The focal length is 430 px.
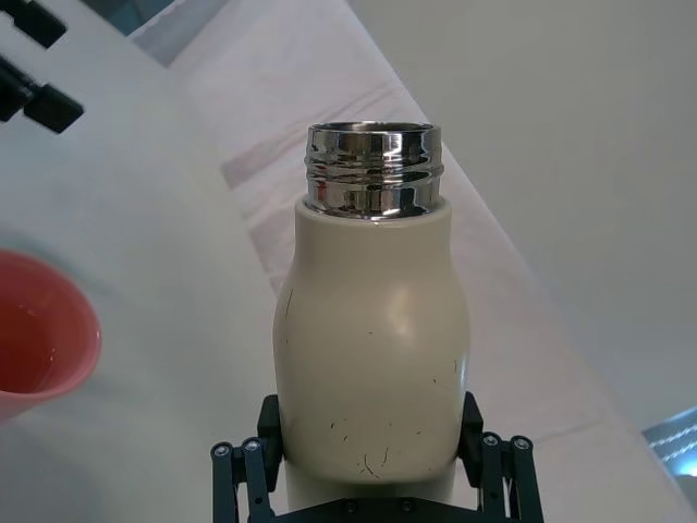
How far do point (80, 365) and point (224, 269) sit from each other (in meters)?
0.34

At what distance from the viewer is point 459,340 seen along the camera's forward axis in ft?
0.45

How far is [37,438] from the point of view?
230mm

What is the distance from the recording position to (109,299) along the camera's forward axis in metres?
0.33

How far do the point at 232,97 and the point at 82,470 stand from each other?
2.214ft

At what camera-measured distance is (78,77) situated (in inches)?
18.29

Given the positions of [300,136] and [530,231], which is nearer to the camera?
[300,136]

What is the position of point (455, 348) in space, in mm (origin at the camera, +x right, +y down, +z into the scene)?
(33, 25, 136)

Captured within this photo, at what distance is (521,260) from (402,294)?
1.594 feet

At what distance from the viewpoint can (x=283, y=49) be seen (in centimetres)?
74.4

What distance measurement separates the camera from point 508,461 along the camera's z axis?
147mm

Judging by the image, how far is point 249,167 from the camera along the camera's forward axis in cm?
72.6

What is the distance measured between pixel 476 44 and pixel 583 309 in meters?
0.48

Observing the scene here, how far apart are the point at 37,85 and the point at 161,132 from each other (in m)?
0.41

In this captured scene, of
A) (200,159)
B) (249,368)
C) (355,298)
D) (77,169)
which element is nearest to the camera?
(355,298)

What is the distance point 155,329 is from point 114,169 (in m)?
0.18

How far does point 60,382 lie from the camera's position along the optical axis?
0.573ft

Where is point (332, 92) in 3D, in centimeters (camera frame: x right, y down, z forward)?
(-3.2, -28.6, 69.4)

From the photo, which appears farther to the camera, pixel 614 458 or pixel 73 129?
pixel 614 458

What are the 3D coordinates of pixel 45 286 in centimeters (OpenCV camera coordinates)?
(-13.8, 0.8, 19.1)

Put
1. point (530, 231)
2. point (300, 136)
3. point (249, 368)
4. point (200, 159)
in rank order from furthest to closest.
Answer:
point (530, 231) → point (300, 136) → point (200, 159) → point (249, 368)

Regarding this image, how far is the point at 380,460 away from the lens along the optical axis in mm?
139

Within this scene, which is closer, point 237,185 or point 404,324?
point 404,324
